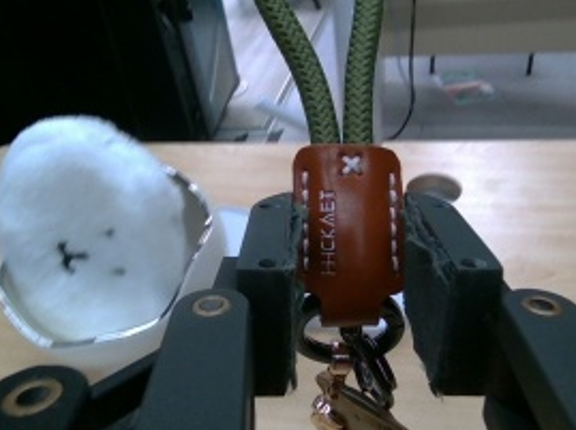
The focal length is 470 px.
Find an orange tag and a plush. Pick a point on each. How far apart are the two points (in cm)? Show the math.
Orange tag: at (347, 191), depth ≈ 9.5 cm
Plush: at (97, 251), depth ≈ 27.3 cm
Difference in the image plane ≈ 13.7 cm
Depth difference = 27.3 - 9.5 = 17.8 cm
Distance = √(difference in the image plane² + depth difference²) = √(13.7² + 17.8²) = 22.5 cm
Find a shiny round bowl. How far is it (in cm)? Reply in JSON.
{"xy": [105, 351], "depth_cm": 25.7}
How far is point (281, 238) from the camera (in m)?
0.084
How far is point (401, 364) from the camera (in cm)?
29.5
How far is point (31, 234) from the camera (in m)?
0.264
